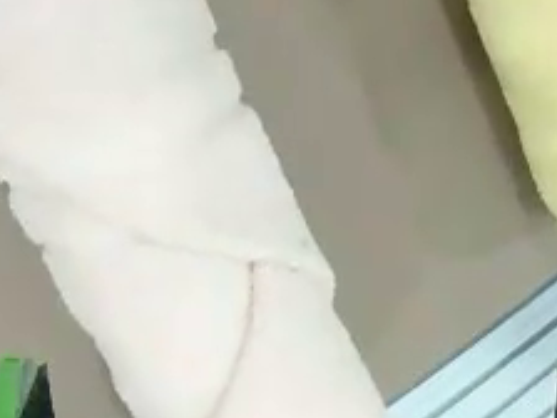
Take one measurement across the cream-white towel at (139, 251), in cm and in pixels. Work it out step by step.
True size ≈ 7.1 cm
Opposite edges: (57, 288), (289, 185)
Size in pixels = sqrt((289 - 57)^2 + (288 - 185)^2) = 254 px
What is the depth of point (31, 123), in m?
0.214
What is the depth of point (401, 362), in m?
0.344
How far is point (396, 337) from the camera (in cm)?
34.1
